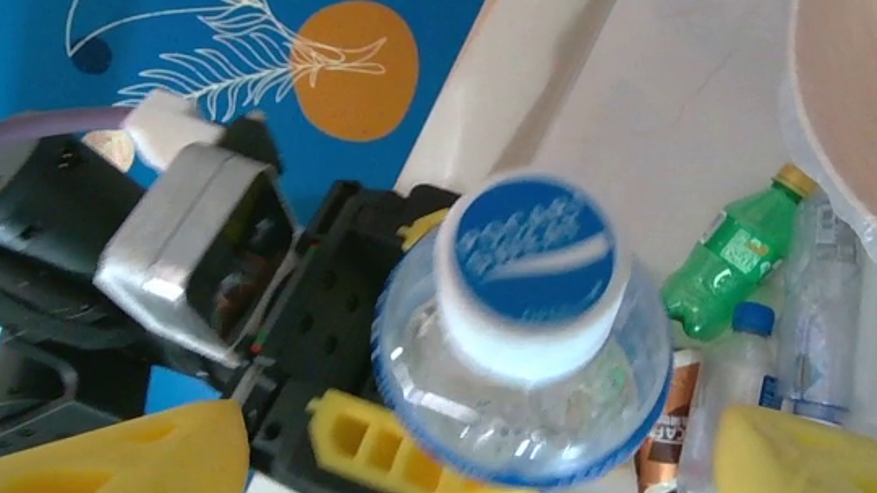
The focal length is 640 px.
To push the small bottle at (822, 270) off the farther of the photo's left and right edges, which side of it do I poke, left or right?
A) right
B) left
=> A)
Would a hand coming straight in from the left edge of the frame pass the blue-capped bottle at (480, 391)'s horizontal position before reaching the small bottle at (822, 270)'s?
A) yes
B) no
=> A)
